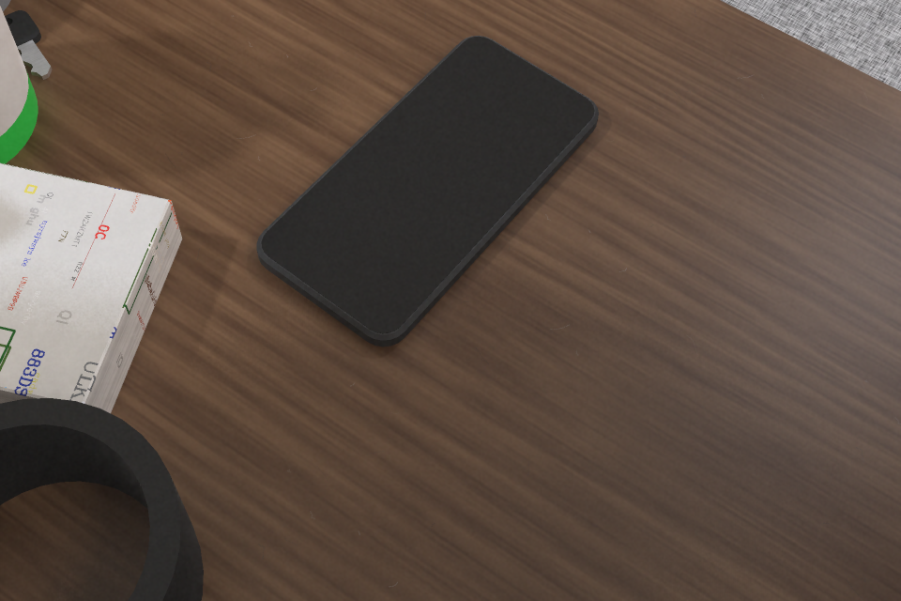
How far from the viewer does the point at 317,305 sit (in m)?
0.45

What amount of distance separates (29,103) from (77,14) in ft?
0.20

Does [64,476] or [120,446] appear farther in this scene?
[64,476]

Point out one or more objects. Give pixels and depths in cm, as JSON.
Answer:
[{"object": "key", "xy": [27, 42], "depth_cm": 50.6}]

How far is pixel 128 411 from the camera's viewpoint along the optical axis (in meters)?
0.43

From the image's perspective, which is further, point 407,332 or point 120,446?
point 407,332

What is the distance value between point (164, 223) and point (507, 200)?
13.1 centimetres

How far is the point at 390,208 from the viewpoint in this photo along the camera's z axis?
1.524 ft

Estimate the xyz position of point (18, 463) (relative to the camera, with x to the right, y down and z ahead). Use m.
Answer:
(-0.142, 0.053, 0.392)

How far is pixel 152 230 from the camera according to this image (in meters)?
0.43

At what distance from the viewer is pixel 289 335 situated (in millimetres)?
444

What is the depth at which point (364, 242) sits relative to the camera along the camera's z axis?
45.6cm

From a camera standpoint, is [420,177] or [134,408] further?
[420,177]

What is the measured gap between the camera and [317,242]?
0.46 meters

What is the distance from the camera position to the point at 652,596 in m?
0.40

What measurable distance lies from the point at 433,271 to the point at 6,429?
0.532 feet

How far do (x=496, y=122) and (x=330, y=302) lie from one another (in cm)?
10.7

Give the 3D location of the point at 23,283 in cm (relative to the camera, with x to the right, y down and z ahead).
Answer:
(-15.0, -0.6, 41.9)
